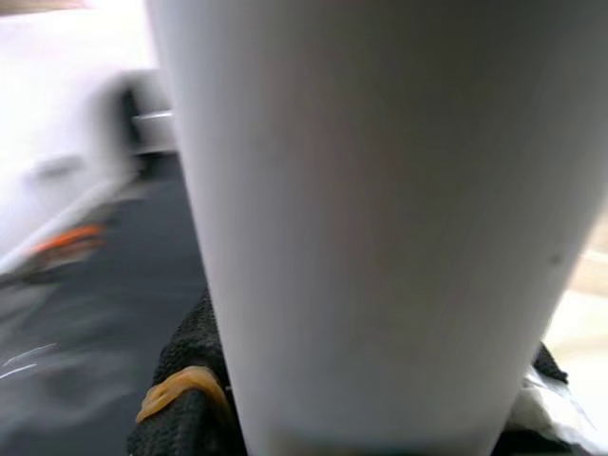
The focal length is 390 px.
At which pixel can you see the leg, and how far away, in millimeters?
(362, 218), 33 millimeters

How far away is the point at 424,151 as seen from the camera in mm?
31

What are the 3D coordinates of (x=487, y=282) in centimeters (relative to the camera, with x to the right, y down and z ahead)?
(1.7, 0.5, 3.6)

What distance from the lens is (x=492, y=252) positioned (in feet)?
0.112

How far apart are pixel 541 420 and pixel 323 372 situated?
0.037 m

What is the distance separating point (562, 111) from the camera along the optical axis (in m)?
0.029

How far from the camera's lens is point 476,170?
0.031m

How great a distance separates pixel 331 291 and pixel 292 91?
0.061 ft

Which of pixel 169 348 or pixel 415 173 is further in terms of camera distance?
pixel 169 348

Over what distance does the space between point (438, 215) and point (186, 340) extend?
0.150 feet

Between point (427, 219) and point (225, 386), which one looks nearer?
point (427, 219)

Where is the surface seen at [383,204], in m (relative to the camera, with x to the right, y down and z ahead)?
(0.007, -0.002, 0.032)

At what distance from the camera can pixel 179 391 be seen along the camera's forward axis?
0.188 ft

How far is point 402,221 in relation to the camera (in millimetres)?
33

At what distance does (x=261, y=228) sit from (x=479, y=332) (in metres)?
0.025

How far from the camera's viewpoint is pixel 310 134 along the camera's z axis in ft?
0.103

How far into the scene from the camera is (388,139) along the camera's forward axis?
3.1 cm
